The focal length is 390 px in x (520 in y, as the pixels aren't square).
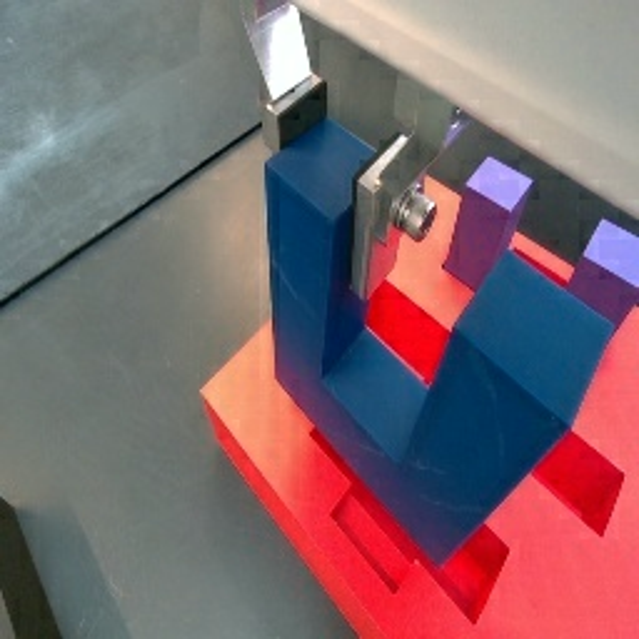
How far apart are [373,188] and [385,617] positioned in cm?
14.5

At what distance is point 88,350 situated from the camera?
1.044 ft

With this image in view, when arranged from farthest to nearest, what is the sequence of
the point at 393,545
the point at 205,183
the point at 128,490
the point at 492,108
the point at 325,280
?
the point at 205,183, the point at 128,490, the point at 393,545, the point at 325,280, the point at 492,108

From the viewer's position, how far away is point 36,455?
0.900 ft

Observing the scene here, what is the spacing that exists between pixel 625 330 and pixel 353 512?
19.8cm

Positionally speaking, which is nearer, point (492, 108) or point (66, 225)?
point (492, 108)

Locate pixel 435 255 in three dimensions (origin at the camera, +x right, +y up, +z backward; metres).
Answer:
(0.091, 0.035, -0.286)

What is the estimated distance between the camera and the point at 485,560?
20.8cm

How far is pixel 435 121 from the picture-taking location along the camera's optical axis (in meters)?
0.103

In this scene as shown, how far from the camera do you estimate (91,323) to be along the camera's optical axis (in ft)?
1.091

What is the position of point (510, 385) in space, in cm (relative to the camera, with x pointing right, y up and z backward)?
(4.9, -1.2, -9.7)

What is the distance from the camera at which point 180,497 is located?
10.14 inches

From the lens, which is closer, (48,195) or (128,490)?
(128,490)

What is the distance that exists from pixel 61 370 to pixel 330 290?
0.893 ft

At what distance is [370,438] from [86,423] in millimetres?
230

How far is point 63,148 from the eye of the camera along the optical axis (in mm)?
368

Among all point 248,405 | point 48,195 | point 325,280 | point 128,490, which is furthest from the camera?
point 48,195

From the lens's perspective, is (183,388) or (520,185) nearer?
(520,185)

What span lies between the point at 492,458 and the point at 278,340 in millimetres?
99

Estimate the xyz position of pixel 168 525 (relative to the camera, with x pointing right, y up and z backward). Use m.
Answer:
(-0.093, -0.100, -0.249)

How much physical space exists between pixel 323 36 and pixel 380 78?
0.279ft

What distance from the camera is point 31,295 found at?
1.145 feet

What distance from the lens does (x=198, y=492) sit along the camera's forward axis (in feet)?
0.851
